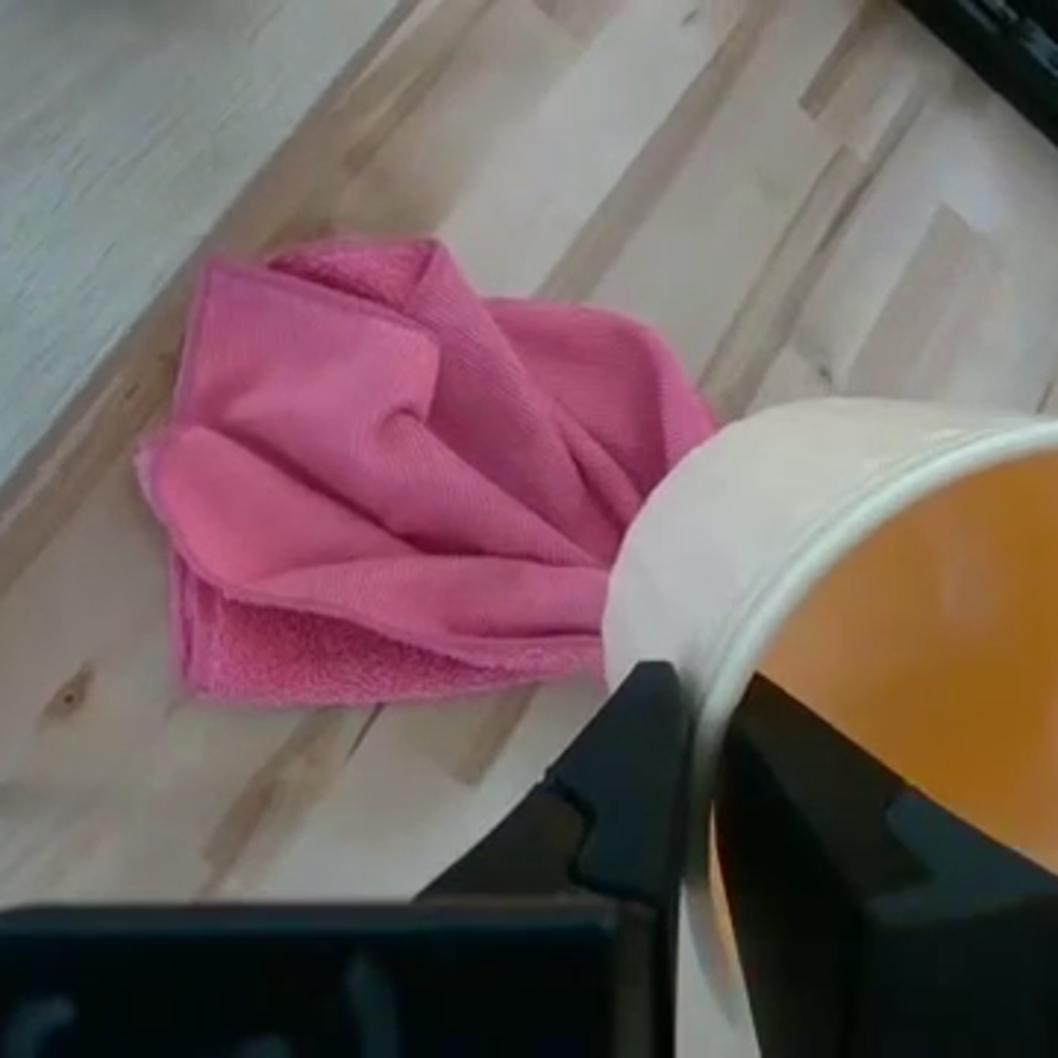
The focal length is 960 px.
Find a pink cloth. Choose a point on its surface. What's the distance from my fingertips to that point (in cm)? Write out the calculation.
Where the fingertips would meet: pixel (693, 705), depth: about 11.0 cm
Pink cloth: pixel (415, 445), depth: about 31.2 cm
Forward = object depth - fingertip depth = 31.2 - 11.0 = 20.2 cm
Right of the fingertips: about -7.2 cm
Down from the fingertips: about -5.0 cm
Total distance = sqrt(forward^2 + right^2 + down^2) = sqrt(20.2^2 + (-7.2)^2 + (-5.0)^2) = 22.0 cm
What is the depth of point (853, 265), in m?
0.44
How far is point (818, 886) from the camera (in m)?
0.06
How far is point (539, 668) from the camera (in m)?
0.33
